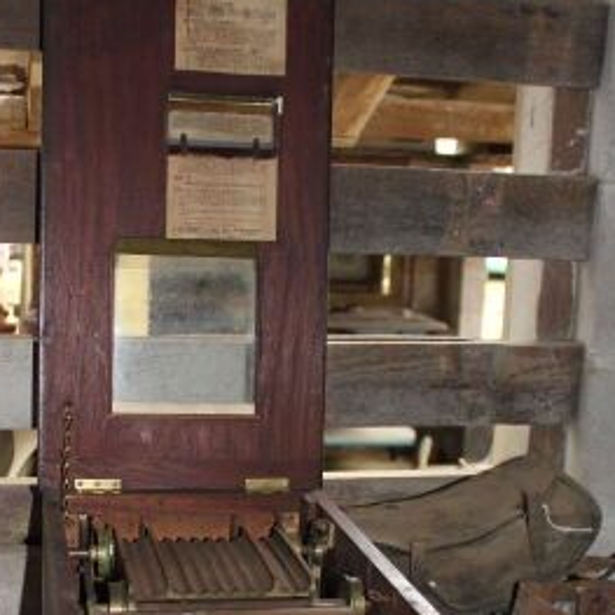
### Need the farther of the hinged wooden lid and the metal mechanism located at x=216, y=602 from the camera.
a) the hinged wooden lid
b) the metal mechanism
a

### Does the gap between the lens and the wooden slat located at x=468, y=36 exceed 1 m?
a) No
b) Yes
b

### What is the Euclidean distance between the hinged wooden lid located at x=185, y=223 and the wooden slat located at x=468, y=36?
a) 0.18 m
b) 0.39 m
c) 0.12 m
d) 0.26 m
b

